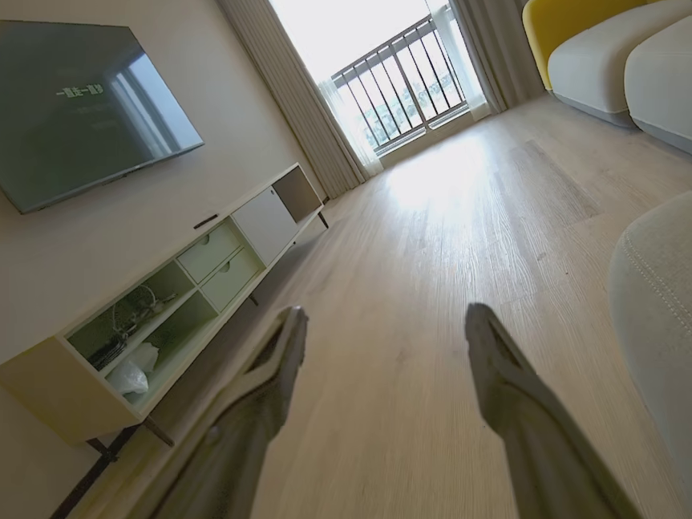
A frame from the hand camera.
Input: depth check: pixel (x=289, y=179) vs pixel (x=613, y=58), which is farther
1. pixel (x=613, y=58)
2. pixel (x=289, y=179)
Output: 2
Input: Estimate the distance from the camera to pixel (x=661, y=75).
1. 1.6 feet
2. 3.3 feet
3. 0.8 feet
4. 6.8 feet
Output: 2
Input: Of pixel (x=498, y=488) and pixel (x=569, y=361), which sits deeper in the scene?
1. pixel (x=569, y=361)
2. pixel (x=498, y=488)
Output: 1
Input: Along the viewing direction, how far away is pixel (x=600, y=146)?
1. 4.8 feet
2. 2.8 feet
Output: 1
Input: is pixel (x=507, y=146) further away than 10 feet from cam
1. Yes
2. No
Output: 2
